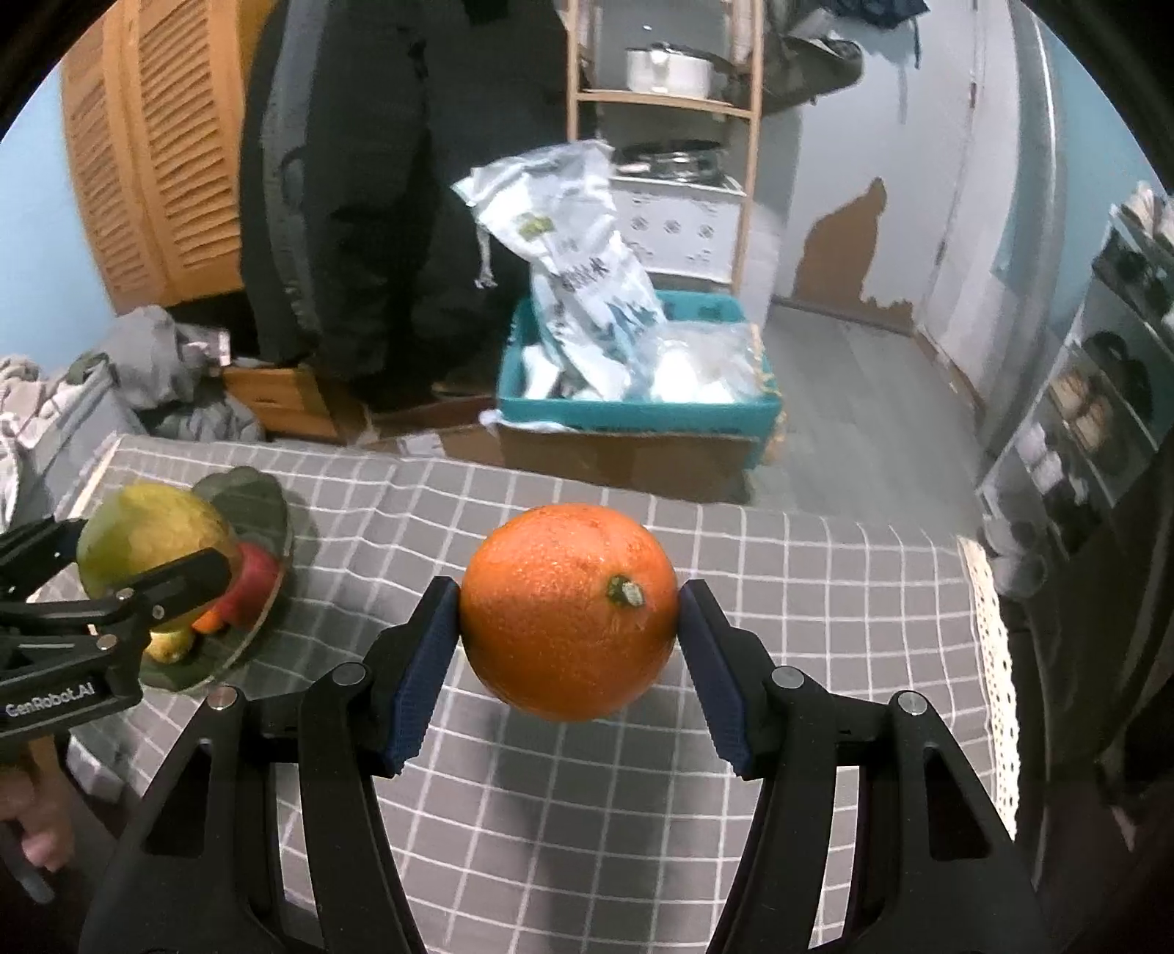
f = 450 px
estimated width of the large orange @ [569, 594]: 5.3cm
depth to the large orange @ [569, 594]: 9.9cm
